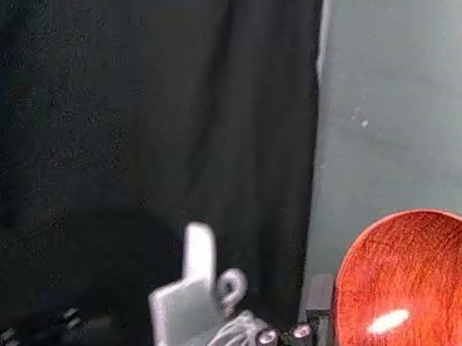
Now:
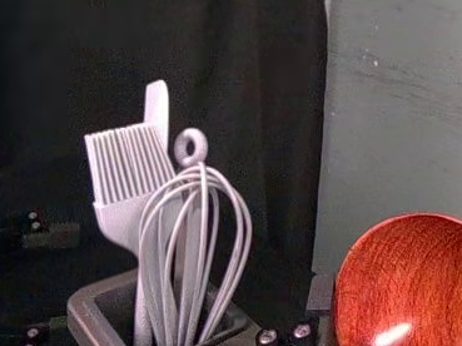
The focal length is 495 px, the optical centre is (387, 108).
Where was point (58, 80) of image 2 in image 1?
[65, 145]
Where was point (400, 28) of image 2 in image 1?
[388, 93]
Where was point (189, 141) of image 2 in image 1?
[229, 279]
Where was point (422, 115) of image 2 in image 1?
[408, 175]
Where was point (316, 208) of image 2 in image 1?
[304, 255]
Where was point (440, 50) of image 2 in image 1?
[425, 117]
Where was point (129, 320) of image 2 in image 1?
out of view
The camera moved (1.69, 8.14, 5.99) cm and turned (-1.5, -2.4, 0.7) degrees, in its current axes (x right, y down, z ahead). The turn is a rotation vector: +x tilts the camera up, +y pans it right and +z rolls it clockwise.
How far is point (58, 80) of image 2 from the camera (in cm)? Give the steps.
Match in image 1: (65, 145)
Lens distortion: small
Without the rotation = (65, 145) rotated by (1.5, 2.4, -0.7) degrees = (95, 135)
Parallax in y = 135 - 80 = 55 px
Pixels from centre = 135 - 108 = 27 px
Depth = (focal length × move down - pixels from centre × move ahead) / parallax = (495 × 8.14 - 27 × 5.99) / 55 = (4029.3 - 161.73) / 55 = 3867.57 / 55 = 70.3 cm
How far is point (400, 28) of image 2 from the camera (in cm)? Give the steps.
Match in image 1: (388, 93)
Lens distortion: small
Without the rotation = (388, 93) rotated by (1.5, 2.4, -0.7) degrees = (408, 80)
Parallax in y = 80 - 28 = 52 px
Pixels from centre = 80 - 108 = -28 px
Depth = (focal length × move down - pixels from centre × move ahead) / parallax = (495 × 8.14 - (-28) × 5.99) / 52 = (4029.3 - (-167.72)) / 52 = 4197.02 / 52 = 80.7 cm
